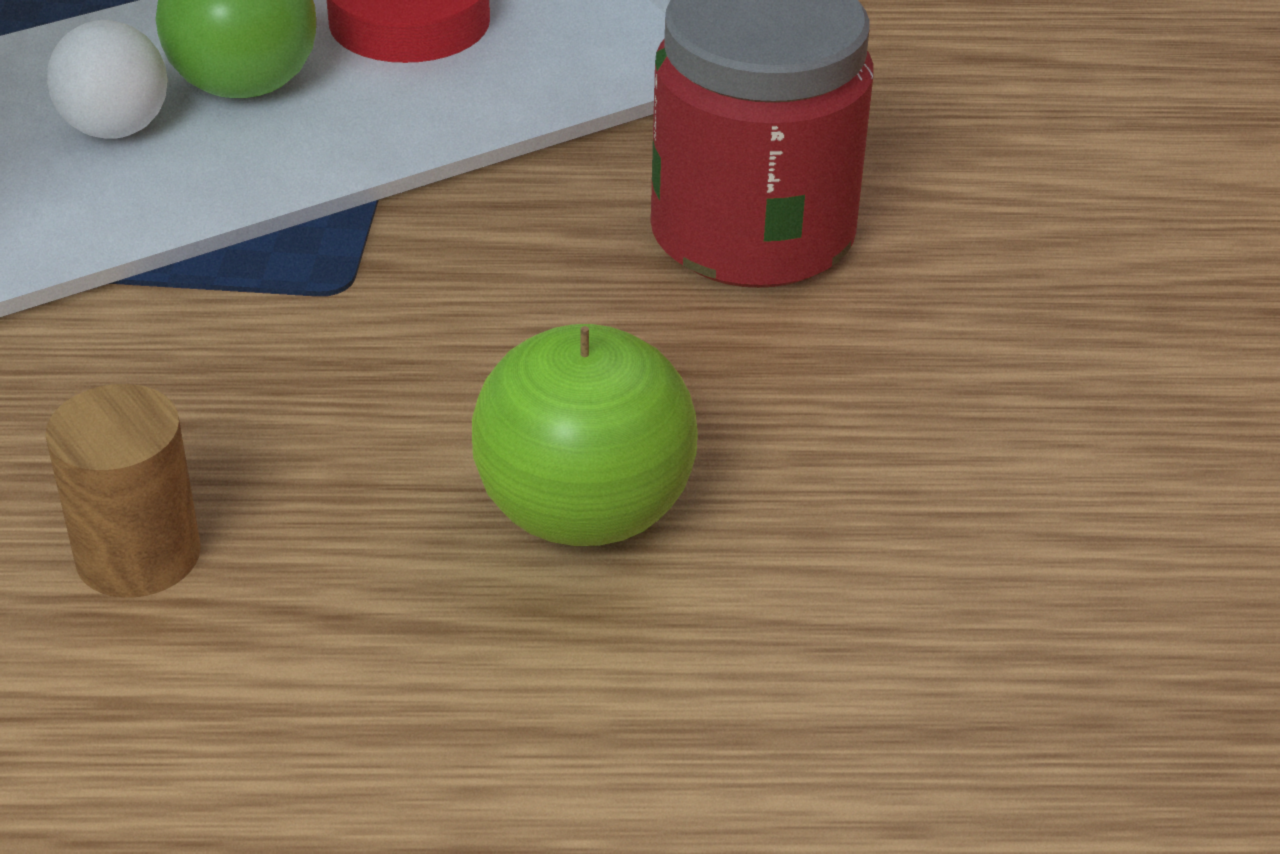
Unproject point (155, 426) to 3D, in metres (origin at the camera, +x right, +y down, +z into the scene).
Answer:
(-0.146, 0.000, 0.616)

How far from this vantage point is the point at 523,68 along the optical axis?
0.857 metres

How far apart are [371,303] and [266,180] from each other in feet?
0.263

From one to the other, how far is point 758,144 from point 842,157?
0.117ft

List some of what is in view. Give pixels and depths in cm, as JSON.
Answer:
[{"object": "ball", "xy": [107, 79], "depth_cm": 78.0}]

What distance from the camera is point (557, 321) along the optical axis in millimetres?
745

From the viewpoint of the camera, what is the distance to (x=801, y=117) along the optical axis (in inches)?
27.90

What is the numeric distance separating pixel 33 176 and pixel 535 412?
28.3cm

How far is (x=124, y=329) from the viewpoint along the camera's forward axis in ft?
2.416

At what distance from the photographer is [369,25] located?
33.47 inches

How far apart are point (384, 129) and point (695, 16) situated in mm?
160

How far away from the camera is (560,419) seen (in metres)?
0.614

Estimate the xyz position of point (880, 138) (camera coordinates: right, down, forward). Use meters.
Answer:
(0.099, -0.118, 0.839)

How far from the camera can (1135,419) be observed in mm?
710

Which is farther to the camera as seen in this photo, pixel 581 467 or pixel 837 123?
pixel 837 123

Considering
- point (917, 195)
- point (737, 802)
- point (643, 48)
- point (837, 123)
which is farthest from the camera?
point (643, 48)

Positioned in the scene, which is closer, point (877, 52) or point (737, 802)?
point (737, 802)

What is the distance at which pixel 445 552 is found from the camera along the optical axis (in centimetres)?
65.5
